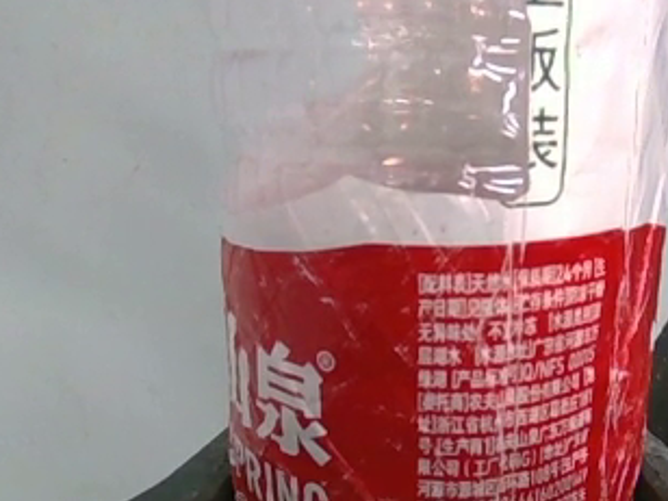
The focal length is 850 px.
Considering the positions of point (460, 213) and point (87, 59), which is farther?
point (87, 59)

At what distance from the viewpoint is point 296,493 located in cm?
8.9

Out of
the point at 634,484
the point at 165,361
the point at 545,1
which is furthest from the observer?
the point at 165,361

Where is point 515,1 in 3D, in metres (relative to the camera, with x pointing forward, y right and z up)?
(0.074, 0.016, 0.022)

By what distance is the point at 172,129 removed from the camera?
0.273 meters

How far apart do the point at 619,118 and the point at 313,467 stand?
4.6cm

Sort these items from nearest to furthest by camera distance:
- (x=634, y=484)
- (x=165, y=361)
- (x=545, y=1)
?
(x=545, y=1)
(x=634, y=484)
(x=165, y=361)

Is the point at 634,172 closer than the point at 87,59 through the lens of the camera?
Yes

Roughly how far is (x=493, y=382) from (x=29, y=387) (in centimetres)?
22.4

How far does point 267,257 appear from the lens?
0.084 meters

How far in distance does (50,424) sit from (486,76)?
234 mm

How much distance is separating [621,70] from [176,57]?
0.213 meters

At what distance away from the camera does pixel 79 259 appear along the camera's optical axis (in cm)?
27.4

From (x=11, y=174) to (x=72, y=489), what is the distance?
9.9 cm

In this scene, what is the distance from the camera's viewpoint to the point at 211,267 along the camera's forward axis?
0.272 m

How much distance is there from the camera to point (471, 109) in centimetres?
7.6

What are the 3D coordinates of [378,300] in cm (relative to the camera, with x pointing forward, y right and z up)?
(8.0, 0.4, -0.5)

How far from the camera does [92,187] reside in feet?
0.899

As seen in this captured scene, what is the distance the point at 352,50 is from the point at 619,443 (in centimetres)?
5.2

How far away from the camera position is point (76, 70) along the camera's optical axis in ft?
0.901

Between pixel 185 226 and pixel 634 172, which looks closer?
pixel 634 172

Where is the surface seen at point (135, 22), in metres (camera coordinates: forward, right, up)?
(0.274, -0.059, 0.068)

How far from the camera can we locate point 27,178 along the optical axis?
27.5 centimetres
